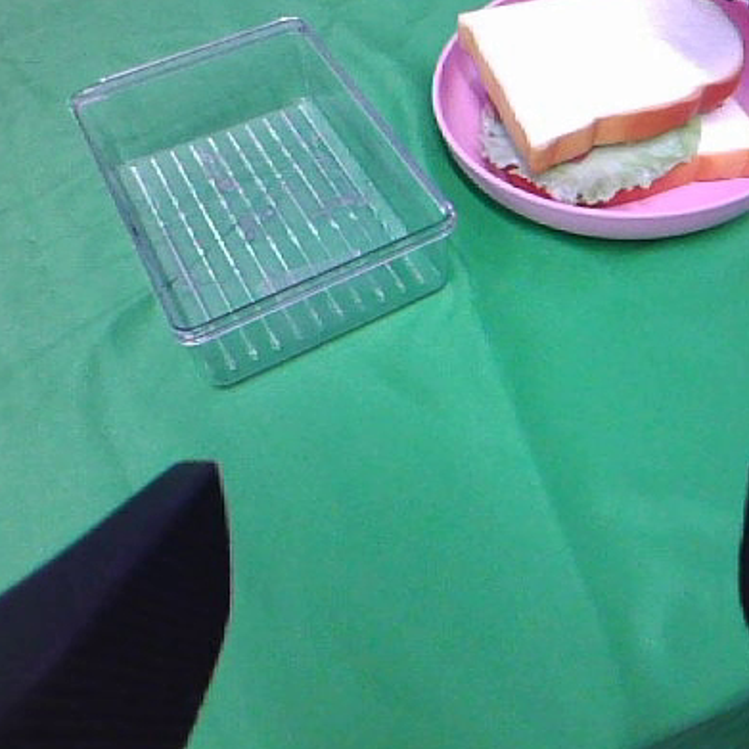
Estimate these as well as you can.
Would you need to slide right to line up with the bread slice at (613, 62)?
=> yes
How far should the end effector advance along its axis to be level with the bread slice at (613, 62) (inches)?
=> 15.7 inches
